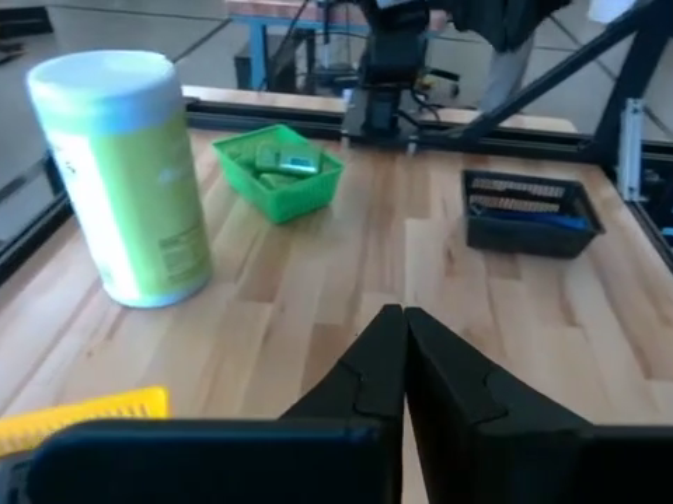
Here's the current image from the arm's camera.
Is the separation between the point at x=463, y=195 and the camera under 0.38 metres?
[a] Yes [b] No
[b]

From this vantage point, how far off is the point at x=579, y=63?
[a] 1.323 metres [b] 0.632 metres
[b]

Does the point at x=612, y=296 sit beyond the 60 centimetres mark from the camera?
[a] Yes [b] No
[b]

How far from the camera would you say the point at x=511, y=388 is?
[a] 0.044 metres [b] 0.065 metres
[b]

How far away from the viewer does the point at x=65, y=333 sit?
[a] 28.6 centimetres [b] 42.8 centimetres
[b]

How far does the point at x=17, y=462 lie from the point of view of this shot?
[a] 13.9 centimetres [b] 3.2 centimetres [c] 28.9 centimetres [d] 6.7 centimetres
[c]

